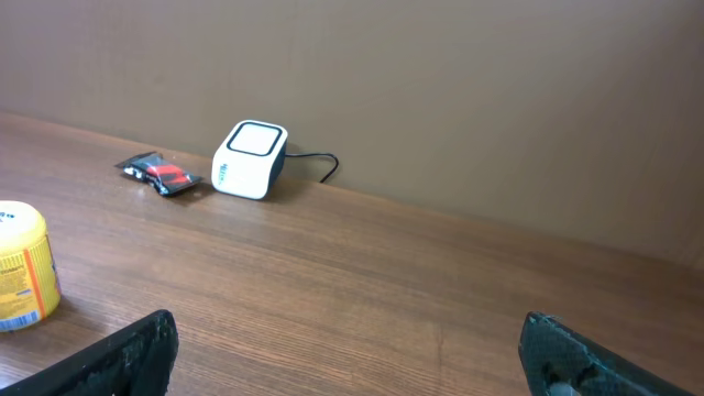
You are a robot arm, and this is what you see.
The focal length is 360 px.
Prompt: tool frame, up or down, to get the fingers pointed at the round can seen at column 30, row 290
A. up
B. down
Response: B

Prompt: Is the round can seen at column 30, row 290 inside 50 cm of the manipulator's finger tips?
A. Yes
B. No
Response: A

